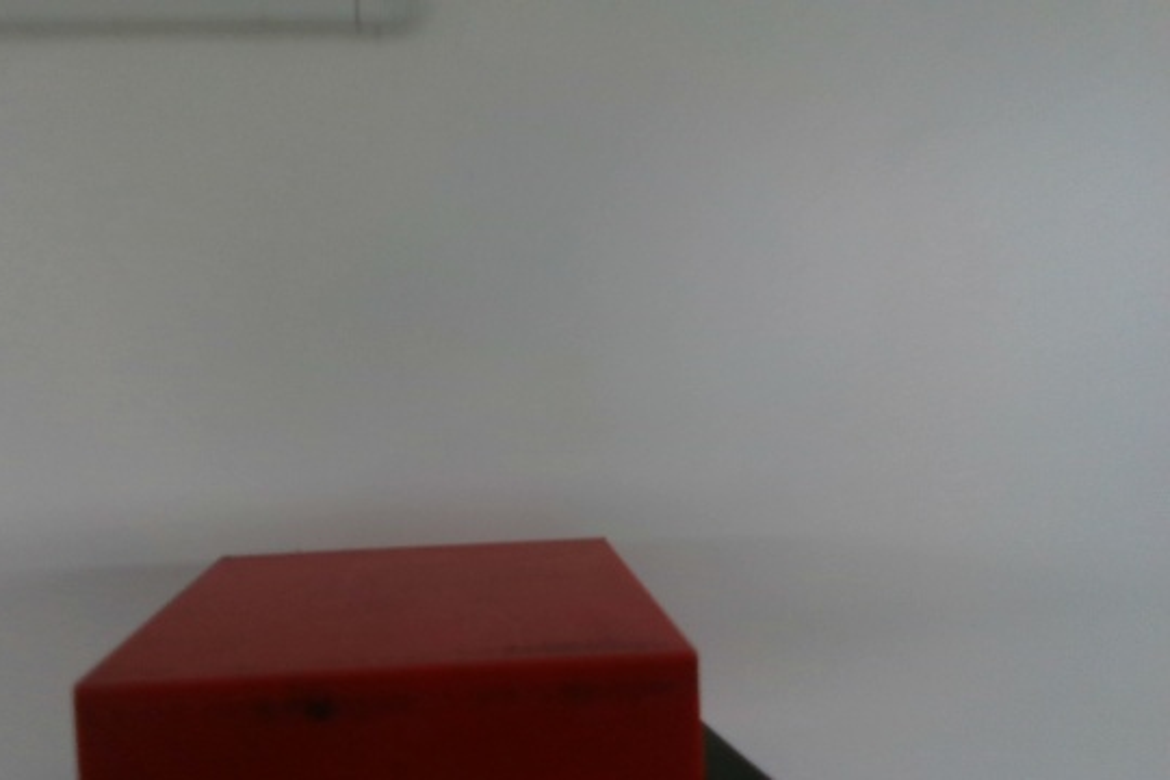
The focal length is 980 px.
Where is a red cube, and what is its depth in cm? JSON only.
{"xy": [391, 664], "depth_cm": 9.6}
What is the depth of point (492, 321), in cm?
15.3
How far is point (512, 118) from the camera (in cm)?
15.1
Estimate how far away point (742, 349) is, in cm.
15.1
